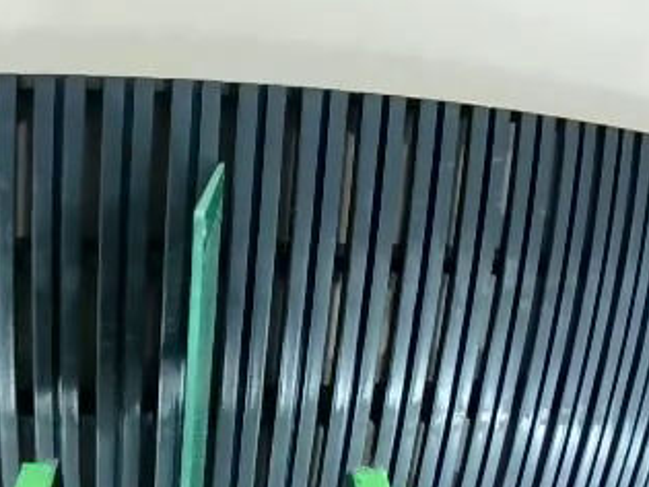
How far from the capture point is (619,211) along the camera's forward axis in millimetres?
217

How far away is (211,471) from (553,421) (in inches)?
4.38

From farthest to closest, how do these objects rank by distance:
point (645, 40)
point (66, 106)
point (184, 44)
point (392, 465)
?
point (645, 40) > point (392, 465) > point (184, 44) > point (66, 106)

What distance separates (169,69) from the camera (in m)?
0.186

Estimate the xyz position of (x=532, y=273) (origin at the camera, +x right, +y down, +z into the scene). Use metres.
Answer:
(0.061, 0.008, 0.209)

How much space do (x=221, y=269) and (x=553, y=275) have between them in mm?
99

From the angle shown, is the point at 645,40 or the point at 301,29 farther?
the point at 645,40

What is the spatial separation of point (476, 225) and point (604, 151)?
0.048m

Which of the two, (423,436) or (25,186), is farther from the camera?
(423,436)

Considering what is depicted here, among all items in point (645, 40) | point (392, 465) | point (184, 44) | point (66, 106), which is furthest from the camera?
point (645, 40)

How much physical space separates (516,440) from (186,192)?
0.423 ft

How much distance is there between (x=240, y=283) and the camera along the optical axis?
7.11 inches

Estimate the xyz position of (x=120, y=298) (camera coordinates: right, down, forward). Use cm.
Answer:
(-4.9, 1.3, 17.4)

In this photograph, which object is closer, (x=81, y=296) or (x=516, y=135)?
(x=81, y=296)

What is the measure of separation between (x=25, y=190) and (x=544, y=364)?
0.159 m

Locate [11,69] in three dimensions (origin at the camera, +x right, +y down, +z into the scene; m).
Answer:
(-0.078, -0.046, 0.172)

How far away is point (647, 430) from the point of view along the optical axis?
24.6cm

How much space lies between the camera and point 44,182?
0.160 meters

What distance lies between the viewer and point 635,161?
217mm

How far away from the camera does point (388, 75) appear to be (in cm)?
20.7

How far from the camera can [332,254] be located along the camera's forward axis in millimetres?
187

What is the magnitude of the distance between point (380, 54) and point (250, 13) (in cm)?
3.9

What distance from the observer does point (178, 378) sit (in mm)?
182
